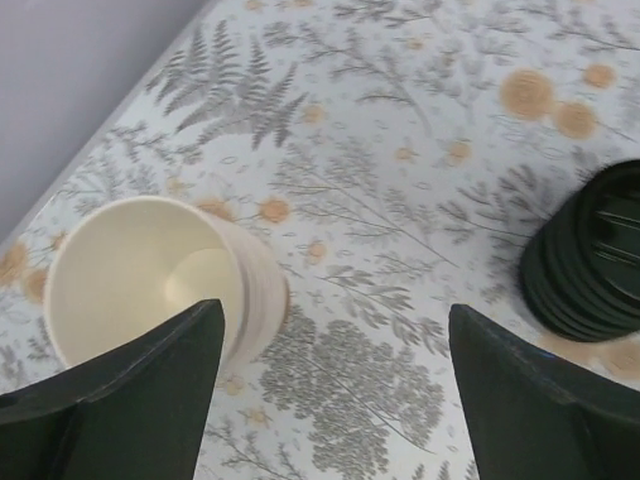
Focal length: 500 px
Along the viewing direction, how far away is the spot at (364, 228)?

37.2 centimetres

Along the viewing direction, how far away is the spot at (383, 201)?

37.4 centimetres

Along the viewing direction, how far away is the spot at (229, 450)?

36.2 centimetres

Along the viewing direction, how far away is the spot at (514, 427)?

9.4 centimetres

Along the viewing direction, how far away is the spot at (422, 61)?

38.6 centimetres

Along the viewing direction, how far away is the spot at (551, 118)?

36.6 centimetres

